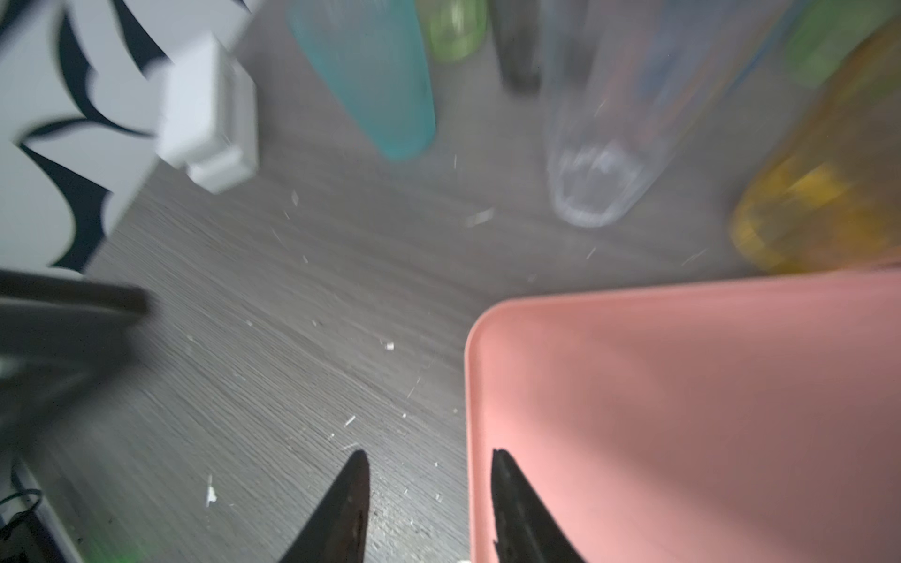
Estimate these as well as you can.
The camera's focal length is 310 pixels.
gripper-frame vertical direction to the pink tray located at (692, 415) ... Down
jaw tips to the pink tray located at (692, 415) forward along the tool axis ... 62 millimeters
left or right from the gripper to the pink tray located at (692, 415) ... Right
